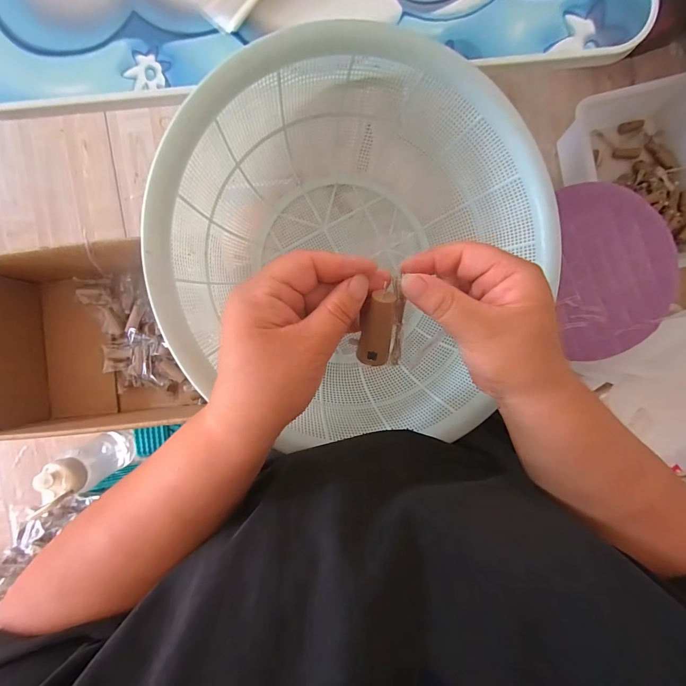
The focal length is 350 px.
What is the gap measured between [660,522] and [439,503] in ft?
0.461

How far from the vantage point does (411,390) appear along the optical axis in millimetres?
362

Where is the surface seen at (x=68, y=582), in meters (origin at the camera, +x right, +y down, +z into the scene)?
(-0.157, 0.137, 0.199)

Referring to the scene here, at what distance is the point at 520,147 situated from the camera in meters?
0.296

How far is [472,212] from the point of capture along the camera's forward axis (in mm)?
362

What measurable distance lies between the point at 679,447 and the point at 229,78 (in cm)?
100.9

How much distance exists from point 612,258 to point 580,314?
0.337ft

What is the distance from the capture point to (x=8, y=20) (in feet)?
0.928

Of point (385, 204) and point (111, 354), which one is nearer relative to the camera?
point (385, 204)

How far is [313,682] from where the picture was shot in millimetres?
138

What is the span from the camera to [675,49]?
0.784 metres

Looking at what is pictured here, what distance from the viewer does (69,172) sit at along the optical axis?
79.6cm

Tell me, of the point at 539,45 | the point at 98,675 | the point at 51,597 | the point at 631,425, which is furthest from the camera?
the point at 631,425

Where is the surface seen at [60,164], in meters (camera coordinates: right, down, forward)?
(-0.646, -0.407, 0.797)

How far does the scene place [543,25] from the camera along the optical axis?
0.288 m

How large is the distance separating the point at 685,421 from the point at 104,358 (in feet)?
3.826

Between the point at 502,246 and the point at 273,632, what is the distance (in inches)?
13.89

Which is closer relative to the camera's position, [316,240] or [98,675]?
[98,675]

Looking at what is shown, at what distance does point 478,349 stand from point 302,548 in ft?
0.484

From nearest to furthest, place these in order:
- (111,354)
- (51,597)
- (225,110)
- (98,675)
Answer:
(98,675) < (51,597) < (225,110) < (111,354)

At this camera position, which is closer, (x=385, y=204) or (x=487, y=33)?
(x=487, y=33)

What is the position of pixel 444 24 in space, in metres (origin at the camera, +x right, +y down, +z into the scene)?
(0.083, -0.262, 0.287)

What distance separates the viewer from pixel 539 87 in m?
0.749
